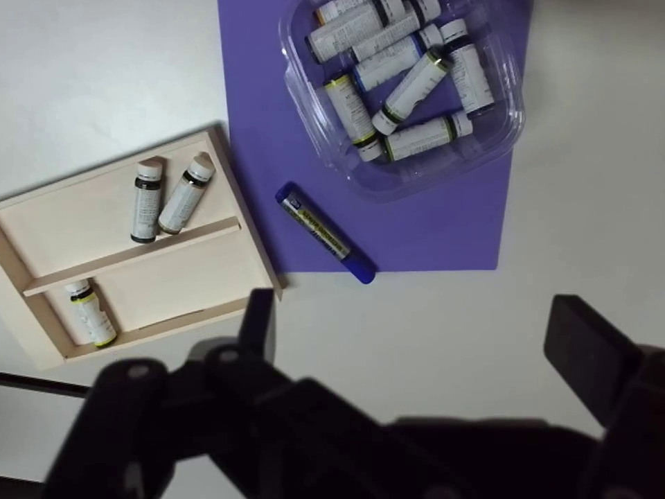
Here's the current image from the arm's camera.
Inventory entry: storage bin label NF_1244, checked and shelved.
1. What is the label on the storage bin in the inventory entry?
The storage bin label is NF_1244.
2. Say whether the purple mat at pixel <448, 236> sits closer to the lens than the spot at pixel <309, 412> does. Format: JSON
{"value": false}
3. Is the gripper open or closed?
Open
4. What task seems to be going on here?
Sorting small vials, it seems
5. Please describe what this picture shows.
A clear plastic tub of small labelled vials and a blue marker rest on a purple sheet, beside a light wooden tray holding three more vials, with dark gripper parts at the bottom.
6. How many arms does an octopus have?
An octopus has eight arms.
